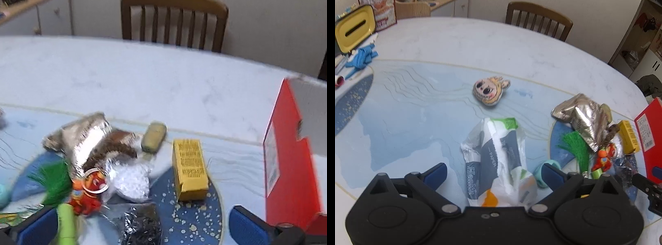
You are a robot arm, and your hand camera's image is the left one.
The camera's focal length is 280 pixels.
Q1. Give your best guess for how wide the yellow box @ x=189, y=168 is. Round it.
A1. 0.03 m, roughly.

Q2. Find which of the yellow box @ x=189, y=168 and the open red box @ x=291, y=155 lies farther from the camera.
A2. The yellow box.

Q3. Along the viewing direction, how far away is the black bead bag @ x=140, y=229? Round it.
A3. The camera is 0.24 m from the black bead bag @ x=140, y=229.

